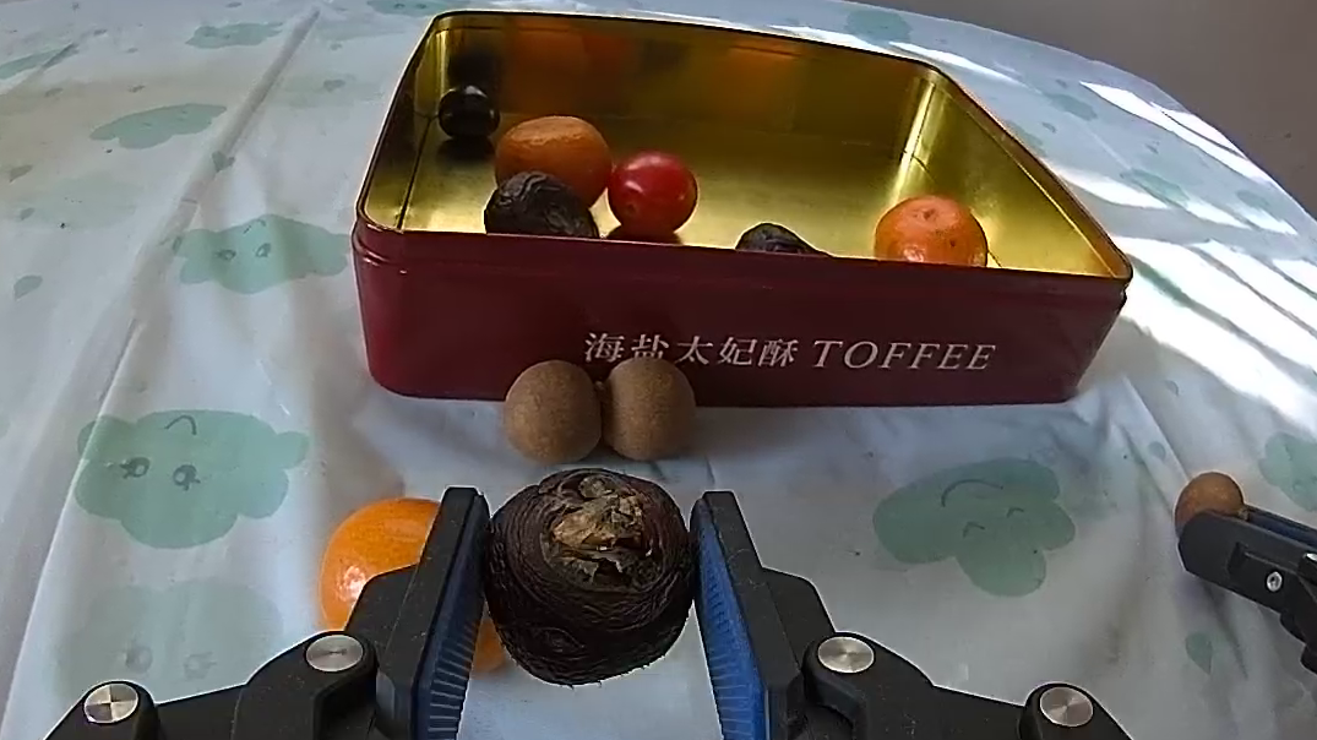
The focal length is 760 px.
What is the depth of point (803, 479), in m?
0.188
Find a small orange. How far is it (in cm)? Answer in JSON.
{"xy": [932, 228], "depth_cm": 23.3}
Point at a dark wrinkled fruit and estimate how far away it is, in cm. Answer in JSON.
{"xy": [592, 565], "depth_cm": 10.4}
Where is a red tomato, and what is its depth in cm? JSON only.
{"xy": [653, 189], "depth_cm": 25.2}
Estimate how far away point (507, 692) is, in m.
0.138
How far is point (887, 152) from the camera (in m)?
0.346
